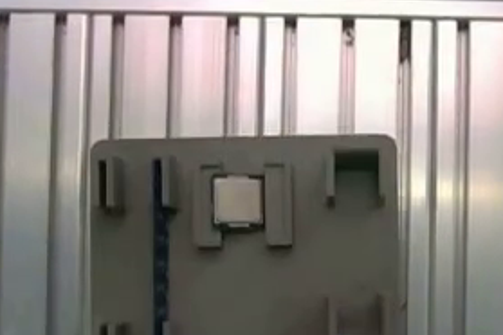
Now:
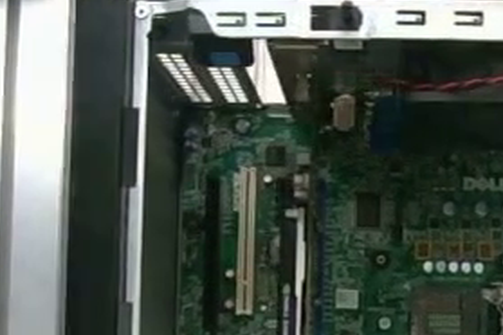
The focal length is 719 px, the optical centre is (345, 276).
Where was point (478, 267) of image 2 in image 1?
out of view
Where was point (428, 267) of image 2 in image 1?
out of view
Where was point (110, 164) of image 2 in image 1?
out of view
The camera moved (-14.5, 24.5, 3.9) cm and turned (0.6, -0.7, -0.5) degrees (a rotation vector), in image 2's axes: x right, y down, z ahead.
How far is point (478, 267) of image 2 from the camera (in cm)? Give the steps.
Match in image 1: out of view, so can't triangulate
Depth ≈ 41.4 cm
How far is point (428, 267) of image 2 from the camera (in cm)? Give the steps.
Match in image 1: out of view, so can't triangulate
Depth ≈ 41.5 cm
